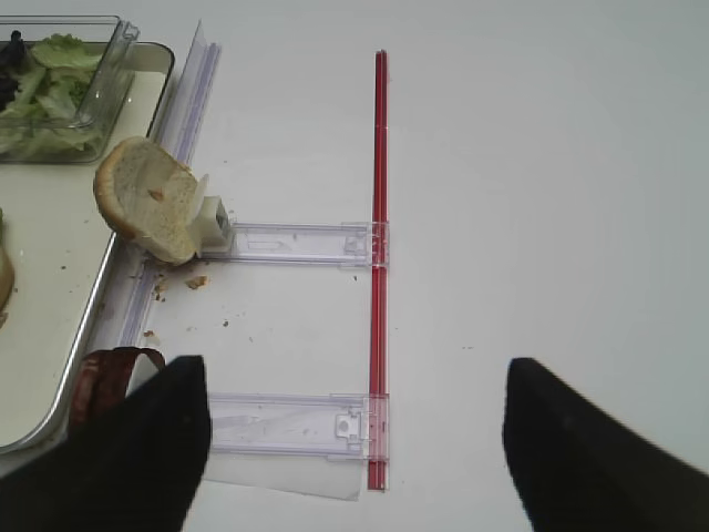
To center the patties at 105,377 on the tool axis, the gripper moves 13.1 cm left and 9.4 cm down.
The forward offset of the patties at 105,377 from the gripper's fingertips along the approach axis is 14.4 cm.
